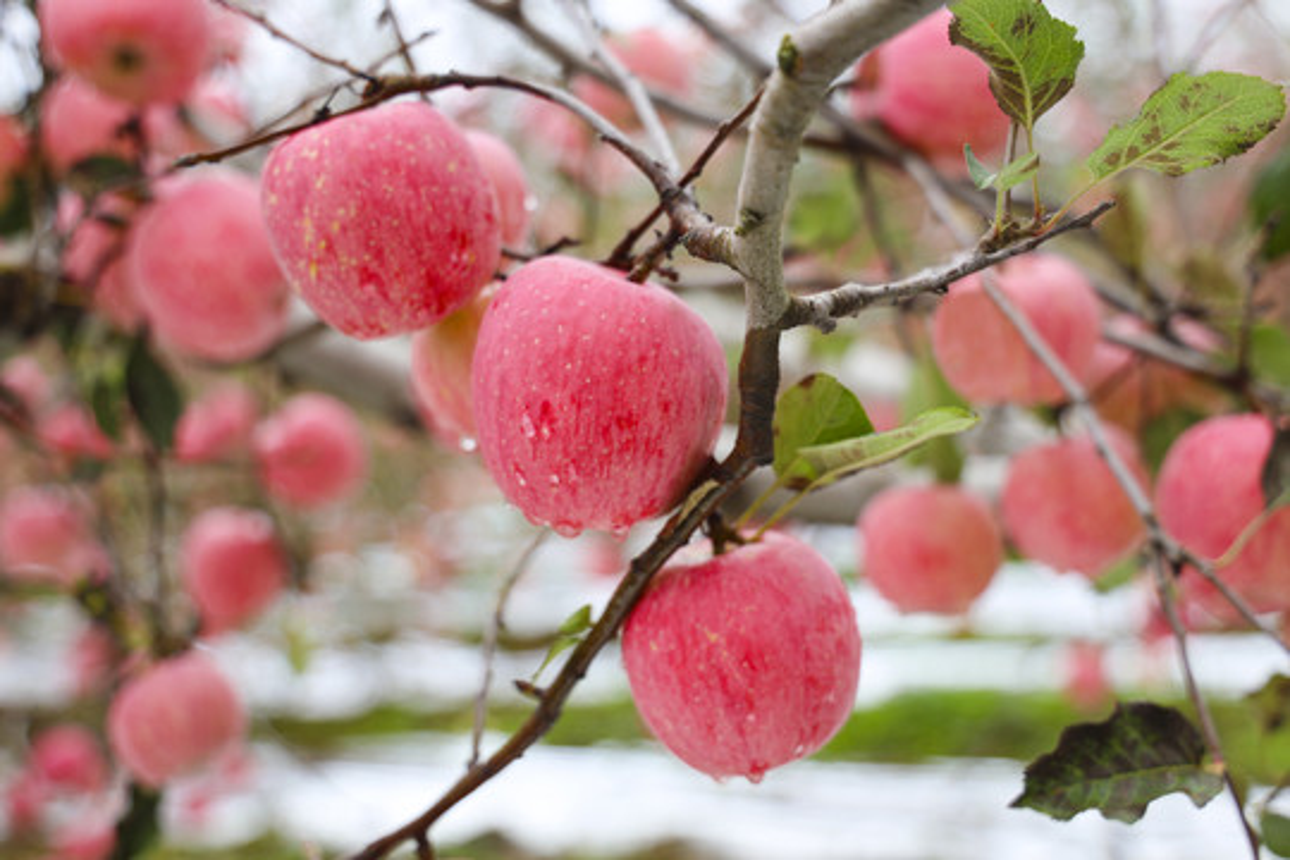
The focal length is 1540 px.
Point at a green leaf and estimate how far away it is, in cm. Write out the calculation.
Position in the image: (1121, 765)
Edge pixels: (1014, 801), (1202, 748)
Span in the image = √((1202 − 1014)² + (801 − 748)²) = 195 px
Physical span ≈ 6.2 cm
Distance = focal length × physical span ÷ span in the image = 1540 × 6.2 ÷ 195 = 49.0 cm
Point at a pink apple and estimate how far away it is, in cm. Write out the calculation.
Position in the image: (593, 395)
Edge pixels: (550, 259), (636, 521)
Span in the image = √((636 − 550)² + (521 − 259)²) = 276 px
Physical span ≈ 8.0 cm
Distance = focal length × physical span ÷ span in the image = 1540 × 8.0 ÷ 276 = 44.6 cm
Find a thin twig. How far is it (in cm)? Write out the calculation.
Position in the image: (493, 639)
Edge pixels: (467, 765), (543, 529)
Span in the image = √((543 − 467)² + (765 − 529)²) = 248 px
Physical span ≈ 9.2 cm
Distance = focal length × physical span ÷ span in the image = 1540 × 9.2 ÷ 248 = 57.1 cm
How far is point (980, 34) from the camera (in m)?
0.41
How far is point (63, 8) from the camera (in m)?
0.73
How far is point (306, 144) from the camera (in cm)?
47.7
